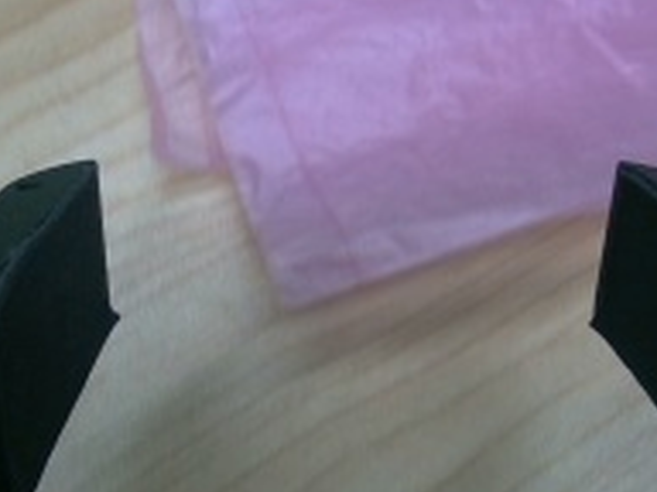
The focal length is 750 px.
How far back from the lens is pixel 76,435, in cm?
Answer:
11.5 cm
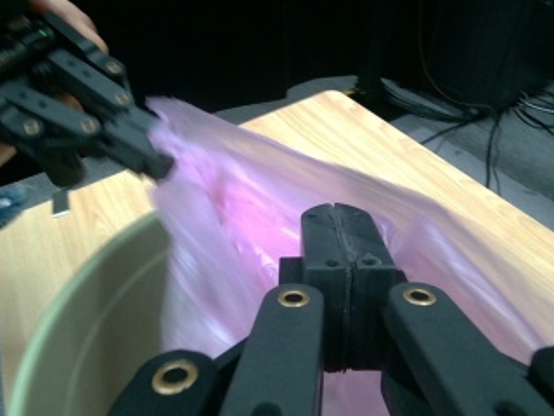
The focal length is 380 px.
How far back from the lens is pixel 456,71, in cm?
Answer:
155.4 cm
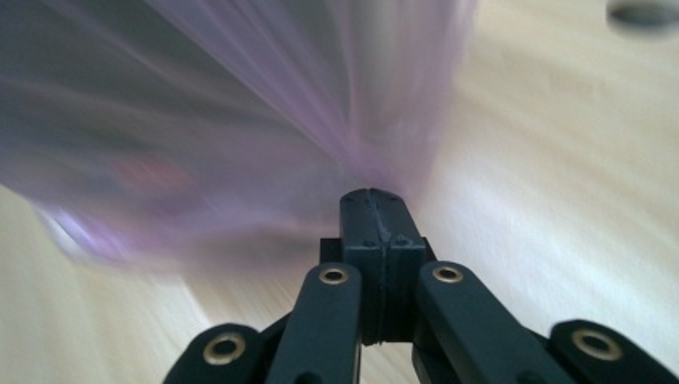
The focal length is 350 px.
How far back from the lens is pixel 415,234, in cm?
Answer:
8.4 cm
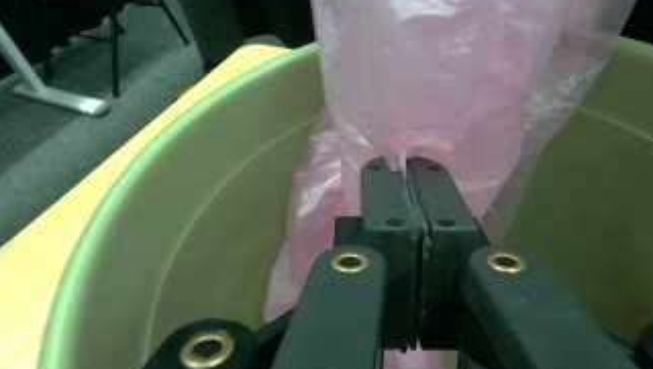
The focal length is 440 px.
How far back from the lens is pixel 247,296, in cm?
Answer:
19.3 cm
